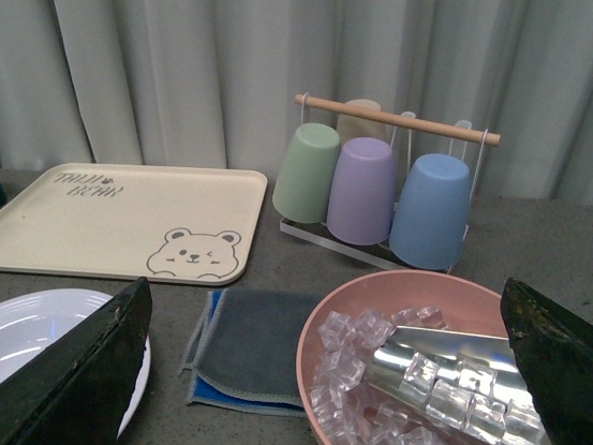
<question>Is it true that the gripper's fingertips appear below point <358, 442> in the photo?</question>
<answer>no</answer>
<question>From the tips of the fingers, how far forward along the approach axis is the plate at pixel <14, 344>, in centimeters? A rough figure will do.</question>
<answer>21 cm</answer>
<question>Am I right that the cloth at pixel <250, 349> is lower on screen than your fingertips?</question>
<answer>yes</answer>
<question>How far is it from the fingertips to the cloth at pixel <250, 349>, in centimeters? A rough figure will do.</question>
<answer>34 cm</answer>
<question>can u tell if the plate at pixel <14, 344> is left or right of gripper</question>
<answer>left</answer>
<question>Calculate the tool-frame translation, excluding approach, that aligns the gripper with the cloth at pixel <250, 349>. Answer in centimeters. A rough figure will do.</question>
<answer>left: 4 cm, down: 27 cm</answer>
